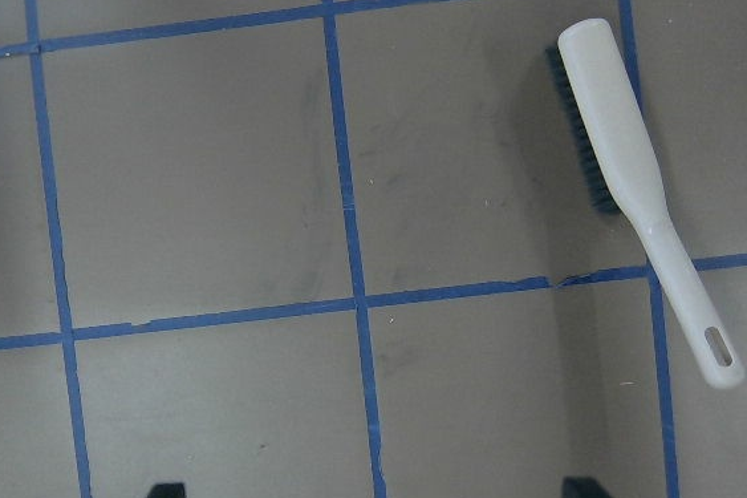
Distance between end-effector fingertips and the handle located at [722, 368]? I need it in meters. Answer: ~0.353 meters.
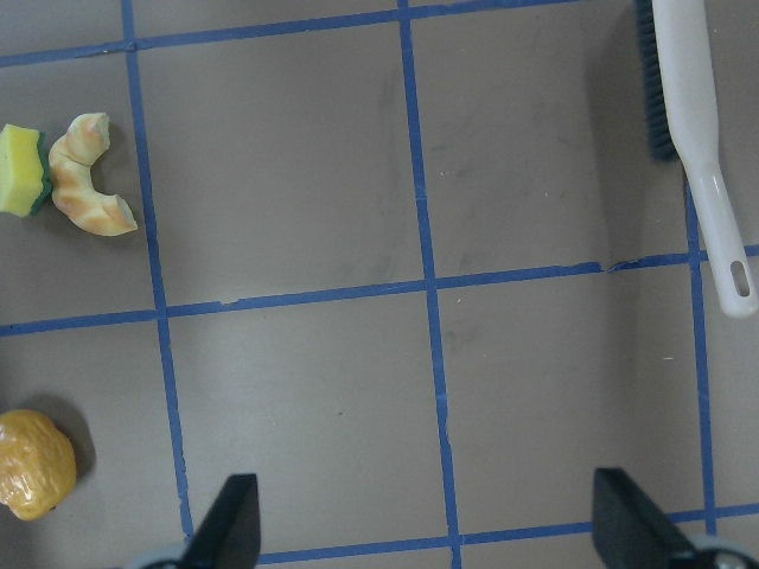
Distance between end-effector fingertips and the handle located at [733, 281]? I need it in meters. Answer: ~0.364 meters.
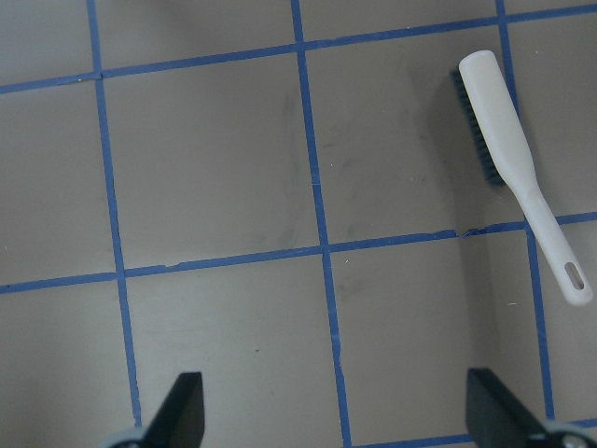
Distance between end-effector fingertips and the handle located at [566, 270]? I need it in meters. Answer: ~0.355 meters.
